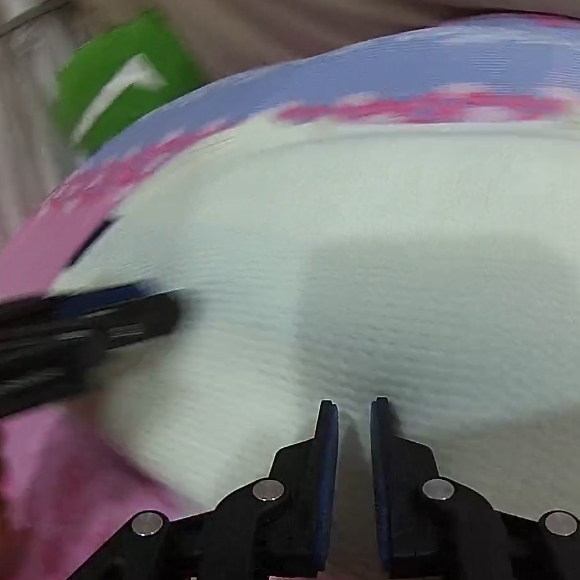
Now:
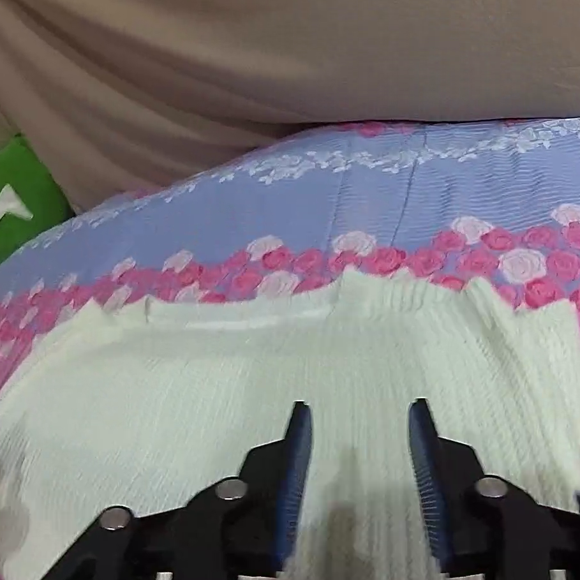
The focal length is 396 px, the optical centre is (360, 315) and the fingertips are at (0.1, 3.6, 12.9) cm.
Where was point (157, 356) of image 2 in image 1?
[352, 154]
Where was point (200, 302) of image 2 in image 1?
[396, 123]
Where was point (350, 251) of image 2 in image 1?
[563, 99]
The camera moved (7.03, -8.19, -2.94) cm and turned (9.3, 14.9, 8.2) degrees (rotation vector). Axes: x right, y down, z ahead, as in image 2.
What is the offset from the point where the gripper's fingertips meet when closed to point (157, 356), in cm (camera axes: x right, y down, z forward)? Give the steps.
Match in image 1: (352, 154)
Lens distortion: too large to triangulate
Depth by eye ≈ 24.9 cm
Right of the camera ≈ -14.2 cm
Down from the camera ≈ 2.9 cm
Offset = (right, down, depth) − fingertips = (-14.2, 2.9, 24.9) − (0.1, 3.6, 12.9) = (-14.3, -0.7, 12.0) cm
Between the fingers? no
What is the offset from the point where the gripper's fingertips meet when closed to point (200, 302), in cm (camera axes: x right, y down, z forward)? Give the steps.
Match in image 1: (396, 123)
Lens distortion: too large to triangulate
Depth by eye ≈ 31.8 cm
Right of the camera ≈ -13.7 cm
Down from the camera ≈ -1.1 cm
Offset = (right, down, depth) − fingertips = (-13.7, -1.1, 31.8) − (0.1, 3.6, 12.9) = (-13.8, -4.7, 18.9) cm
Between the fingers? no
